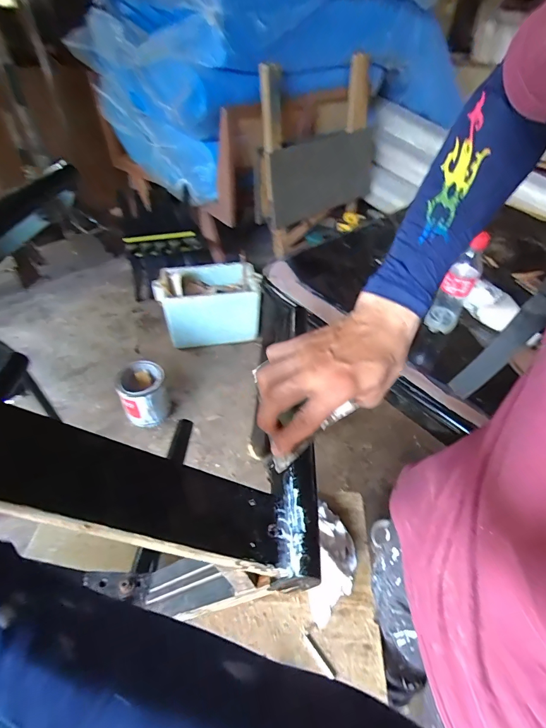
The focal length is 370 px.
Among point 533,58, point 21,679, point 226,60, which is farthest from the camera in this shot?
point 226,60

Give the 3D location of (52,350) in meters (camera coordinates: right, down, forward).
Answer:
(-0.978, -0.060, 1.642)

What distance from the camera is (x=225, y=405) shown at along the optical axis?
4.883 feet

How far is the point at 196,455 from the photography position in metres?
1.33

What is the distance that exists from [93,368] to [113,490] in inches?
59.17

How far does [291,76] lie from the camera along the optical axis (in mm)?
1576

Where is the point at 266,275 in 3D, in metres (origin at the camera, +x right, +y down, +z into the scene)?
(-0.015, -0.200, 0.836)

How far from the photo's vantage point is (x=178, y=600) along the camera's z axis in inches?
18.14

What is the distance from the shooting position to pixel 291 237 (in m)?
1.89

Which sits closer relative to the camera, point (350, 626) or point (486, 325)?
point (350, 626)

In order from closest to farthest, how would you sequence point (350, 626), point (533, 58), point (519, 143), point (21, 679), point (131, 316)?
point (21, 679)
point (533, 58)
point (519, 143)
point (350, 626)
point (131, 316)

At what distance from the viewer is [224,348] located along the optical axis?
5.623 feet

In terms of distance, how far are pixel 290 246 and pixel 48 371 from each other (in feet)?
4.13

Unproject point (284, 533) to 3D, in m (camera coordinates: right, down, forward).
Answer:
(0.011, 0.161, 0.352)

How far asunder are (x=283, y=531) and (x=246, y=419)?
1.09 m

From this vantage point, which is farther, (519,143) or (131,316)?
(131,316)

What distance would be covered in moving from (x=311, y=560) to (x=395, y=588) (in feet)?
0.93

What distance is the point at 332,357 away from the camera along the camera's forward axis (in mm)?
320

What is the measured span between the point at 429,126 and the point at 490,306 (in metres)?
1.80

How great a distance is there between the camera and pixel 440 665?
0.37 metres

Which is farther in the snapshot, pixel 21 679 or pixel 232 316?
pixel 232 316

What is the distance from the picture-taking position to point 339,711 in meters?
0.14

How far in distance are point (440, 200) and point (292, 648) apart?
0.64 m
